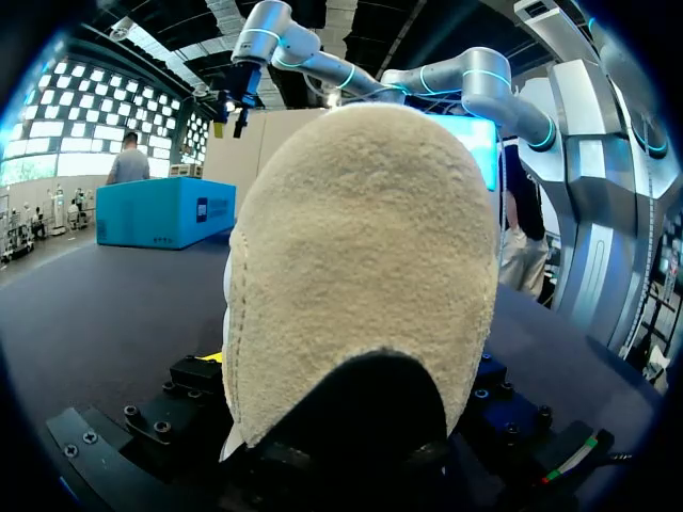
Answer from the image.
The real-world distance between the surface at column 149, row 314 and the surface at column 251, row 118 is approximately 265cm.
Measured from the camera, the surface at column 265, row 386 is 5cm away.
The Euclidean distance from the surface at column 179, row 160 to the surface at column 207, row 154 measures 396cm.
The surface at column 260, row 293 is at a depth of 5cm.
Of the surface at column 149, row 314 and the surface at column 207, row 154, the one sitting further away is the surface at column 207, row 154.
